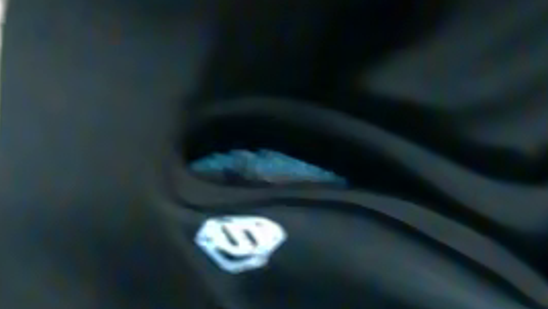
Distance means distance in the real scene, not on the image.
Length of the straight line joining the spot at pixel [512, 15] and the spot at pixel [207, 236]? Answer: approx. 9.9 centimeters
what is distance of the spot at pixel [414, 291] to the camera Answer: approx. 20.3 centimeters
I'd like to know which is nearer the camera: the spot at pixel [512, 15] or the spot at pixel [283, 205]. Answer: the spot at pixel [512, 15]
